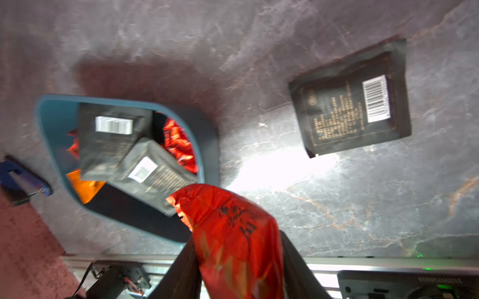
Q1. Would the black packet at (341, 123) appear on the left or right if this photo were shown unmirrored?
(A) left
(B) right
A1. (B)

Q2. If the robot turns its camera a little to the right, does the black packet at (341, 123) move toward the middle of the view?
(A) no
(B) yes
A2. (B)

